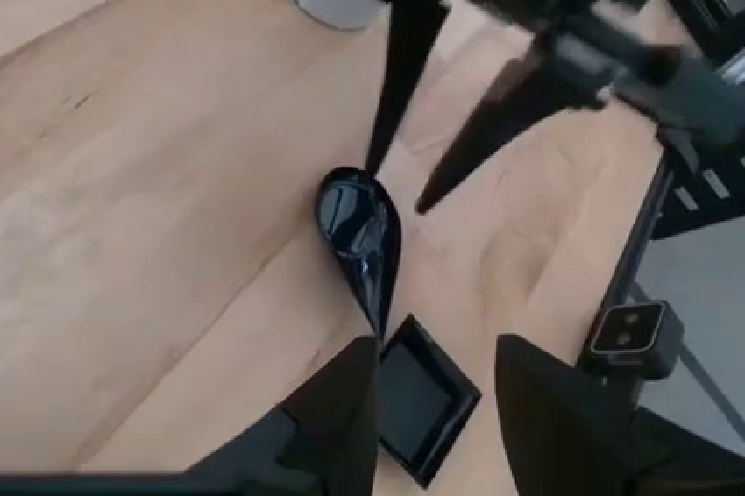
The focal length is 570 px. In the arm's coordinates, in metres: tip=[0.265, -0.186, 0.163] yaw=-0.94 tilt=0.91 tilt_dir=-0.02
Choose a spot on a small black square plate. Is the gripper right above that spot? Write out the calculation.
Small black square plate: at (430, 395)
Where the gripper would land: (169, 416)
Offset right in the image ≈ 0.129 m
Offset up in the image ≈ 0.017 m
Image right, in the arm's axes = (cos(yaw), sin(yaw)) = (cos(-0.94), sin(-0.94)) = (0.590, -0.808)
Image up, in the arm's axes = (-sin(yaw), cos(yaw)) = (0.808, 0.590)
Move = offset right × image right + offset up × image up = 0.129 × (0.590, -0.808) + 0.017 × (0.808, 0.590) = (0.090, -0.094) m
New position = tip + move = (0.265, -0.186) + (0.090, -0.094) = (0.355, -0.280) m
Length of the move = √(0.090² + (-0.094)²) = 0.130 m
Lined up (within 0.02 m)? 0.130 ≥ 0.02, so no
